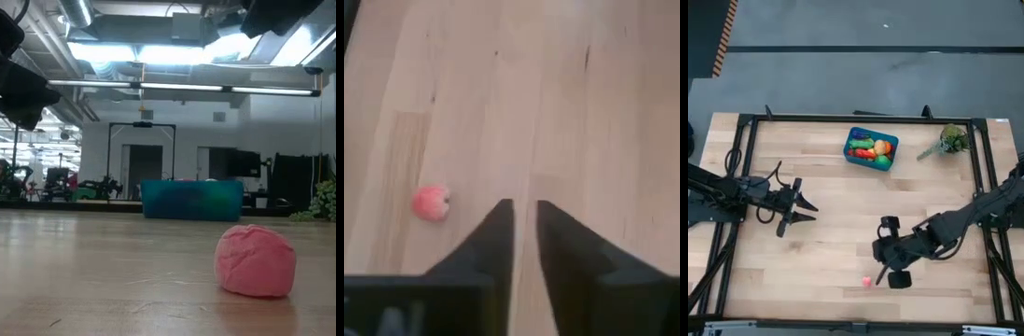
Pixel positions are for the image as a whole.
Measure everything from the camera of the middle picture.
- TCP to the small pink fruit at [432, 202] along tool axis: 110 mm.
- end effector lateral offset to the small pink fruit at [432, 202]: 62 mm to the left.
